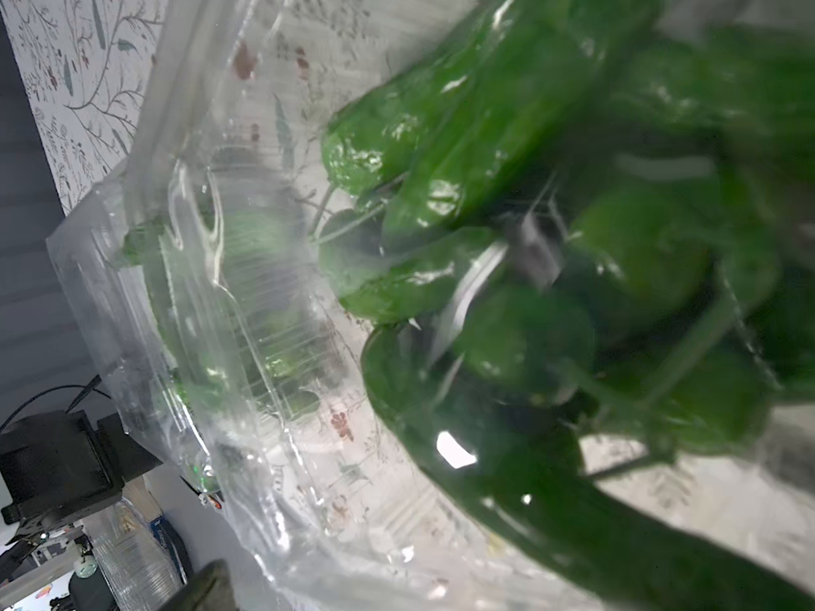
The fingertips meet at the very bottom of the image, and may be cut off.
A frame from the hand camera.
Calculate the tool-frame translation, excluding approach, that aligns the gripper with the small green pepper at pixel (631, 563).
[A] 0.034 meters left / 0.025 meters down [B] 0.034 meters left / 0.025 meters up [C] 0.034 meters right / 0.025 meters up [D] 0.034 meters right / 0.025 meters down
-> C
